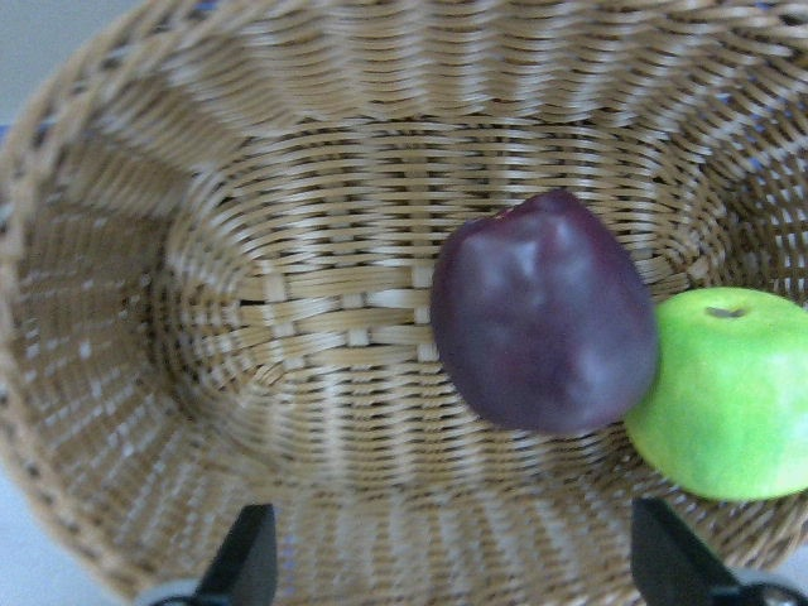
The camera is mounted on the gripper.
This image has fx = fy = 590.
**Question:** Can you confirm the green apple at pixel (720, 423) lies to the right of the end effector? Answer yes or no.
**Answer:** yes

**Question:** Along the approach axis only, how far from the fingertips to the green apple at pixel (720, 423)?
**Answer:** ~2.2 inches

